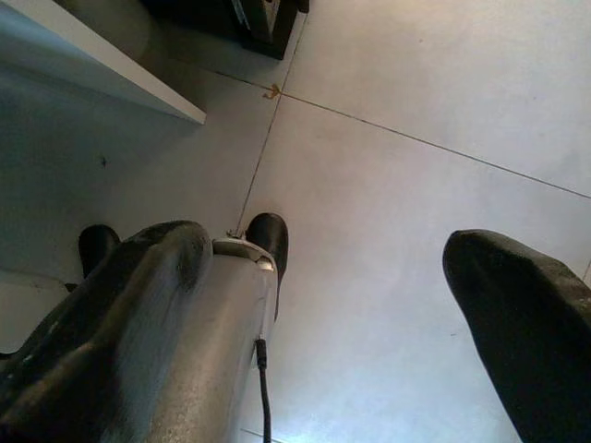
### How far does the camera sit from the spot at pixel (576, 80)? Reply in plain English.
The z-distance from the camera to the spot at pixel (576, 80) is 60.3 cm.

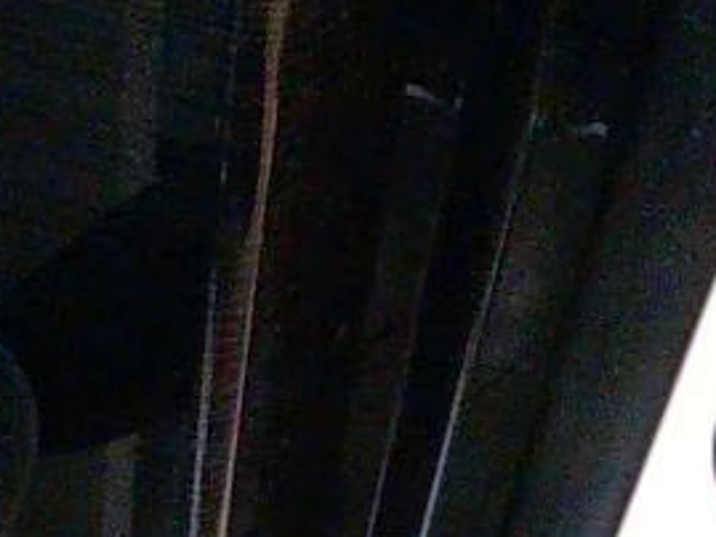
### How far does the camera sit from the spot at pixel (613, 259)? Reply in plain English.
The z-distance from the camera to the spot at pixel (613, 259) is 10.0 cm.

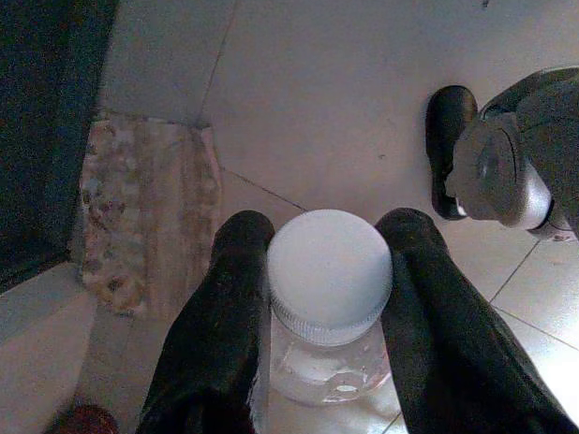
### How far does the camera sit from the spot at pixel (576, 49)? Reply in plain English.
The z-distance from the camera to the spot at pixel (576, 49) is 50.1 cm.

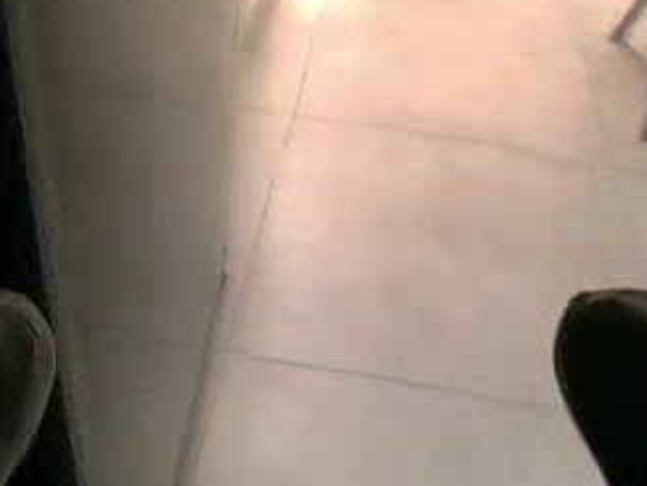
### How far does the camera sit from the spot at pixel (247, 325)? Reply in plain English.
The z-distance from the camera to the spot at pixel (247, 325) is 104.8 cm.

